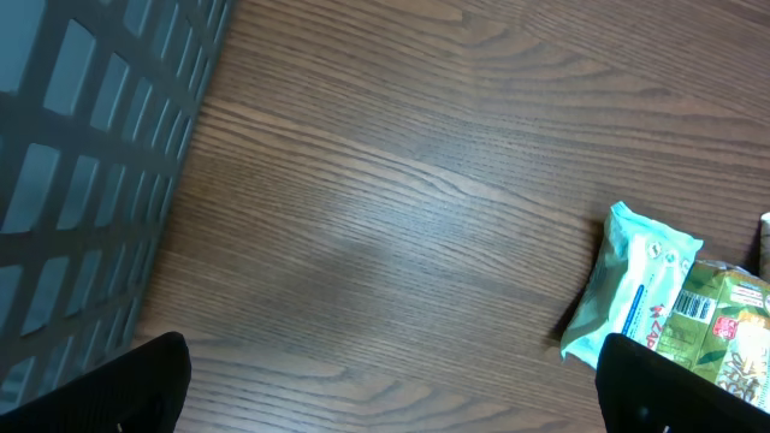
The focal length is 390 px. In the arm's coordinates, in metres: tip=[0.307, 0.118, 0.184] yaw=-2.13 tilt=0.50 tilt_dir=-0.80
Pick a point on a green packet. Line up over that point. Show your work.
Green packet: at (715, 338)
Where the gripper would land: (350, 269)
Gap right in the image ~ 0.274 m
Gap up in the image ~ -0.049 m
Image right, in the arm's axes = (cos(yaw), sin(yaw)) = (cos(-2.13), sin(-2.13)) = (-0.531, -0.848)
Image up, in the arm's axes = (-sin(yaw), cos(yaw)) = (0.848, -0.531)
Move = gap right * image right + gap up * image up = 0.274 * (-0.531, -0.848) + (-0.049) * (0.848, -0.531) = (-0.187, -0.206) m
New position = tip + move = (0.307, 0.118) + (-0.187, -0.206) = (0.120, -0.088) m
Length of the move = sqrt((-0.187)**2 + (-0.206)**2) = 0.278 m
Lined up to begin with (within 0.02 m)? 0.278 >= 0.02, so no
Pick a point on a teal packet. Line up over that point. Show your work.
Teal packet: at (647, 251)
Where the gripper would land: (350, 269)
Gap right in the image ~ 0.213 m
Gap up in the image ~ 0.015 m
Image right, in the arm's axes = (cos(yaw), sin(yaw)) = (cos(-2.13), sin(-2.13)) = (-0.531, -0.848)
Image up, in the arm's axes = (-sin(yaw), cos(yaw)) = (0.848, -0.531)
Move = gap right * image right + gap up * image up = 0.213 * (-0.531, -0.848) + 0.015 * (0.848, -0.531) = (-0.100, -0.189) m
New position = tip + move = (0.307, 0.118) + (-0.100, -0.189) = (0.207, -0.071) m
Length of the move = sqrt((-0.100)**2 + (-0.189)**2) = 0.214 m
Lined up to begin with (within 0.02 m)? 0.214 >= 0.02, so no
